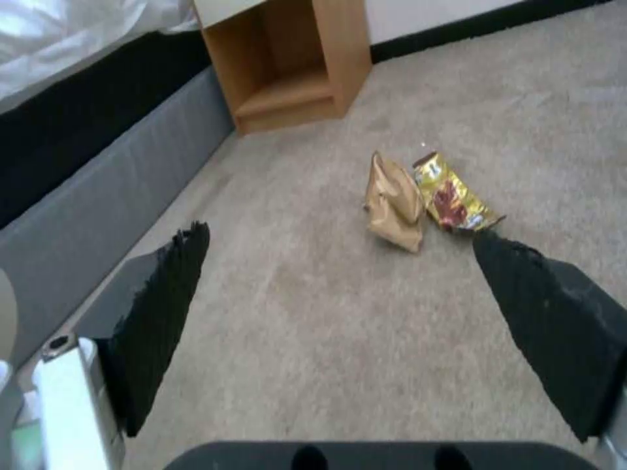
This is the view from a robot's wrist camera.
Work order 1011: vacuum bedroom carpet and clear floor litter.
Prompt: Tell me if the point at <546, 221> is nearer to the camera than 40in. Reply YES or NO.
Response: YES.

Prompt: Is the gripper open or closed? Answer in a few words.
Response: It is open.

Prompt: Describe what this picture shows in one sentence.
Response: A gripper with two dark fingers is held over a beige carpet where two crumpled, gold-coloured pieces of litter lie, with a wooden cabinet and the side of a bed behind.

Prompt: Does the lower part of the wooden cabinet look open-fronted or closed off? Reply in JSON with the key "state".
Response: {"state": "open-fronted"}

Prompt: Can you tell me which is farther away, the wrappers located at <418, 202> or the point at <80, 240>?
Response: The point at <80, 240>.

Prompt: From where this photo was taken, how far away is the point at <174, 315>?
Response: Approx. 3.9in.

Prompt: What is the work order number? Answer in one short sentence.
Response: The work order number is 1011.

Prompt: Is the point at <622, 128> in front of the point at <258, 81>, as seen from the camera? Reply YES or NO.
Response: YES.

